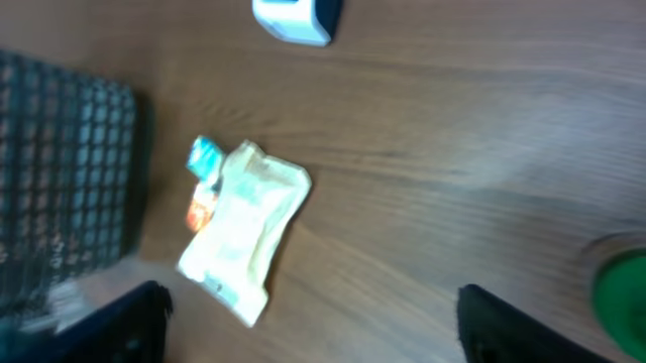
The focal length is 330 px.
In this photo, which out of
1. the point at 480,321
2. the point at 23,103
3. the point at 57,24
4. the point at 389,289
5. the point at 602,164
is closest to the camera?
the point at 480,321

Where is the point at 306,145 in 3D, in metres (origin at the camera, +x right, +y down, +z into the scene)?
(-0.018, -0.044, 0.420)

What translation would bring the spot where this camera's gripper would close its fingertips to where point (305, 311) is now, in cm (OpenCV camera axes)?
(-1.9, 13.4, 32.6)

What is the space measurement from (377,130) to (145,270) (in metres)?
0.545

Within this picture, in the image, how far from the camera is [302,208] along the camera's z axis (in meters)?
0.424

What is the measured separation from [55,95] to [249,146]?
0.990 ft

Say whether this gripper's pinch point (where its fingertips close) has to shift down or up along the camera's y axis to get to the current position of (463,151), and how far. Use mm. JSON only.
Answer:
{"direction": "up", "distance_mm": 62}

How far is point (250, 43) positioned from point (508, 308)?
19.20 inches

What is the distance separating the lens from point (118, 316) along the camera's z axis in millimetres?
72

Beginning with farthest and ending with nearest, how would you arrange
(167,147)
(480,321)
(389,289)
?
1. (167,147)
2. (389,289)
3. (480,321)

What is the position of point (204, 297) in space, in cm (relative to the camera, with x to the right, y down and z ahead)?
(-19.1, 19.5, 53.9)

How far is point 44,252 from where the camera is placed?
1.678ft

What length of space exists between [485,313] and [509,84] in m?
0.276

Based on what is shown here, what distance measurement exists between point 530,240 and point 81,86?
635 millimetres

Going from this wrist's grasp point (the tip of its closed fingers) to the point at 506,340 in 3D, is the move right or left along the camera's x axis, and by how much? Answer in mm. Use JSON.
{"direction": "right", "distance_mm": 42}

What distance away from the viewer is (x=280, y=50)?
44.8 cm

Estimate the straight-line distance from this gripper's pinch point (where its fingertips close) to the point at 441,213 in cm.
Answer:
26.1

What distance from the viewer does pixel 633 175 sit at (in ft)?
0.810

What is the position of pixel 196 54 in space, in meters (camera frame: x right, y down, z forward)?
(-0.210, -0.213, 0.554)

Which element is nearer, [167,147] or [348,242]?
[348,242]

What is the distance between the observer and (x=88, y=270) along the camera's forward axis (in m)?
0.577

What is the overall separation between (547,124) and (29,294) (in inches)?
28.60

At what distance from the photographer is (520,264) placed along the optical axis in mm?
287

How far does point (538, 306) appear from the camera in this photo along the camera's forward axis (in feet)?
0.917

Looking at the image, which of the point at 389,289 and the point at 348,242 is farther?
the point at 348,242

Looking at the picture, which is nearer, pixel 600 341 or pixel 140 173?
pixel 600 341

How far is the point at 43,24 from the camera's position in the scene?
0.976 metres
